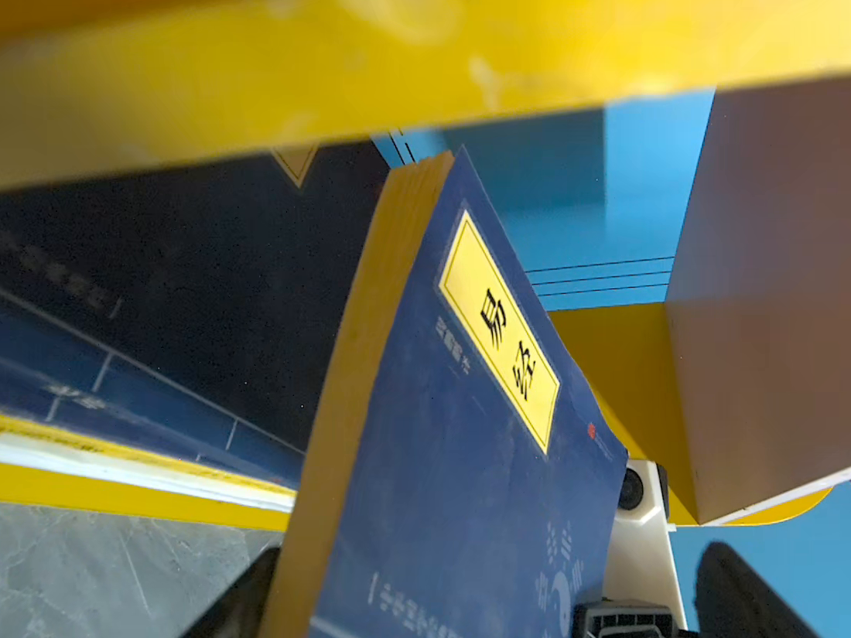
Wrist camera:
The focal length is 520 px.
Does the gripper lie to the right of the navy book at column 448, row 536 in the frame? Return JSON.
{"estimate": true}

Do the gripper's fingertips sit more than 90 millimetres away from the yellow label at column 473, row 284, measured in a straight line? Return JSON.
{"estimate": false}

is the navy book down or up from the yellow label in the frame
Return JSON.
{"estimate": "down"}

